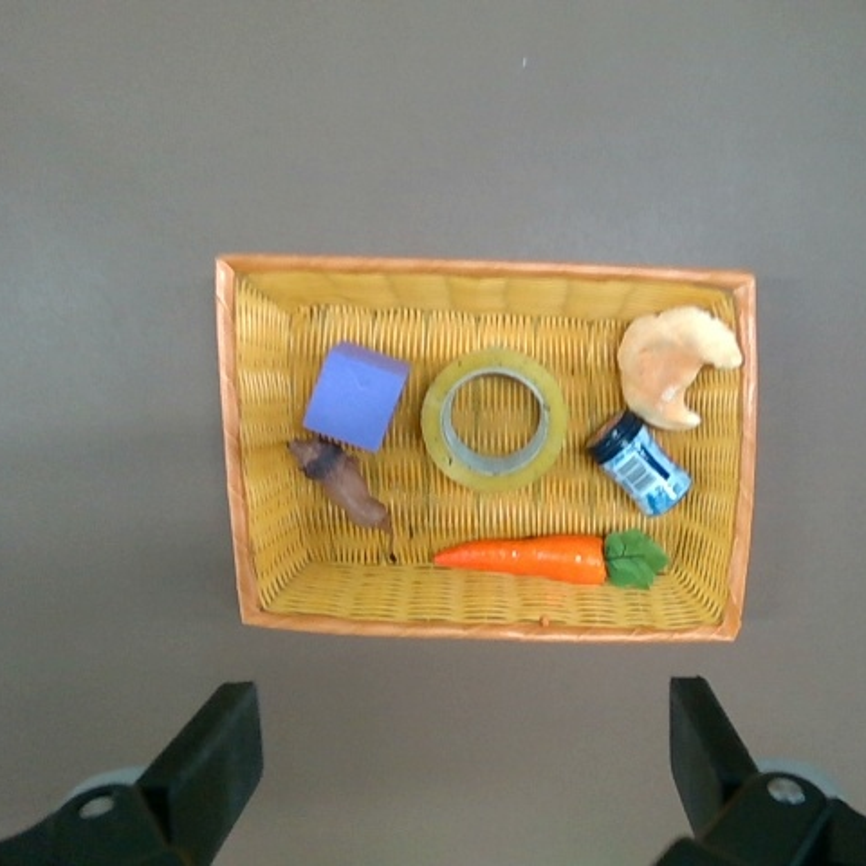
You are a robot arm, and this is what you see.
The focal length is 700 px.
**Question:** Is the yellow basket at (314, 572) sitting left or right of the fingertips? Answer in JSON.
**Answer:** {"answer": "left"}

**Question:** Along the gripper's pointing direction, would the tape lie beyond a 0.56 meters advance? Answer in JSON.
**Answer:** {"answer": false}

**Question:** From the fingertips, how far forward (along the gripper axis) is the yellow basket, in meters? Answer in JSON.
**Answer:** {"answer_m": 0.410}

